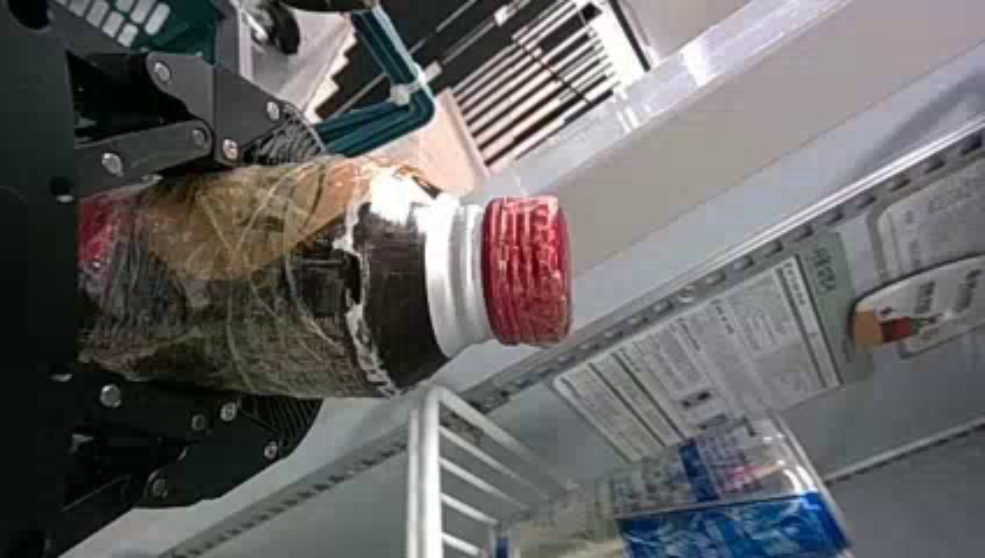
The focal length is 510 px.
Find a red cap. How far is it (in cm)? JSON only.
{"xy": [523, 226], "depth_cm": 11.9}
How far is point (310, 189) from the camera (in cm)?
12.5
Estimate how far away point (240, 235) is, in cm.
12.4
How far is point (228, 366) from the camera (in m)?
0.13
